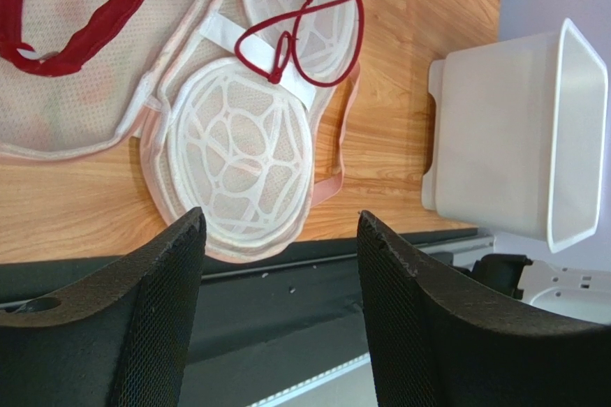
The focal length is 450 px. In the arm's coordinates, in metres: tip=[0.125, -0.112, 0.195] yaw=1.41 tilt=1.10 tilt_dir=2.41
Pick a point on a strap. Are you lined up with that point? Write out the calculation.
Strap: at (327, 188)
Where the gripper would land, going straight down: (58, 181)
Offset right in the image ≈ 0.272 m
Offset up in the image ≈ -0.020 m
Image right, in the arm's axes = (cos(yaw), sin(yaw)) = (cos(1.41), sin(1.41)) = (0.160, 0.987)
Image up, in the arm's axes = (-sin(yaw), cos(yaw)) = (-0.987, 0.160)
Move = offset right × image right + offset up × image up = 0.272 × (0.160, 0.987) + (-0.020) × (-0.987, 0.160) = (0.063, 0.265) m
Target = tip + move = (0.125, -0.112) + (0.063, 0.265) = (0.188, 0.153) m
Length of the move = √(0.063² + 0.265²) = 0.272 m
Lined up (within 0.02 m)? 0.272 ≥ 0.02, so no
